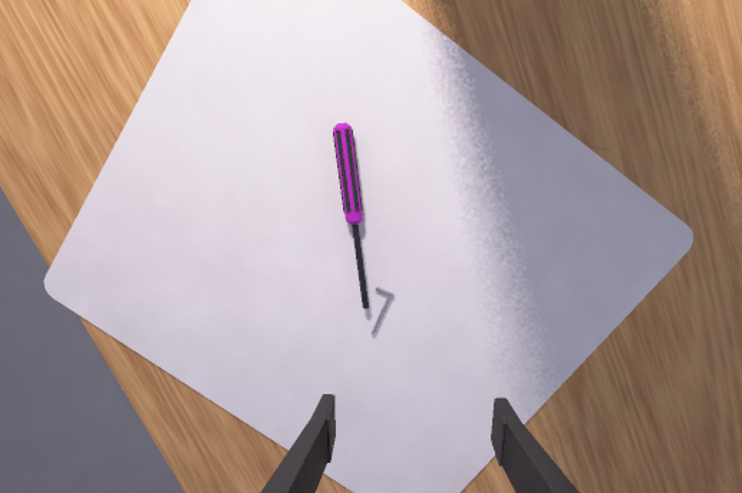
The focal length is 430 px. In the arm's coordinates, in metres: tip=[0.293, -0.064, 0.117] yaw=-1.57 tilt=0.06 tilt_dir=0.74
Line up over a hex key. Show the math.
Hex key: at (383, 308)
Spot straight below the gripper: (412, 291)
Error right in the picture ≈ -0.023 m
Error up in the picture ≈ -0.015 m
Picture right, in the arm's axes = (cos(yaw), sin(yaw)) = (cos(-1.57), sin(-1.57)) = (0.001, -1.000)
Picture up, in the arm's axes = (-sin(yaw), cos(yaw)) = (1.000, 0.001)
Move = error right × picture right + error up × picture up = -0.023 × (0.001, -1.000) + (-0.015) × (1.000, 0.001) = (-0.015, 0.023) m
Goal = tip + move = (0.293, -0.064) + (-0.015, 0.023) = (0.278, -0.041) m
Distance to move = √((-0.015)² + 0.023²) = 0.027 m
Already lined up (within 0.02 m)? 0.027 ≥ 0.02, so no
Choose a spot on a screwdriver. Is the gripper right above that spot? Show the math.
Screwdriver: at (350, 194)
Spot straight below the gripper: (412, 291)
Error right in the picture ≈ -0.049 m
Error up in the picture ≈ 0.080 m
Picture right, in the arm's axes = (cos(yaw), sin(yaw)) = (cos(-1.57), sin(-1.57)) = (0.001, -1.000)
Picture up, in the arm's axes = (-sin(yaw), cos(yaw)) = (1.000, 0.001)
Move = error right × picture right + error up × picture up = -0.049 × (0.001, -1.000) + 0.080 × (1.000, 0.001) = (0.080, 0.049) m
Goal = tip + move = (0.293, -0.064) + (0.080, 0.049) = (0.373, -0.015) m
Distance to move = √(0.080² + 0.049²) = 0.094 m
Lined up (within 0.02 m)? 0.094 ≥ 0.02, so no
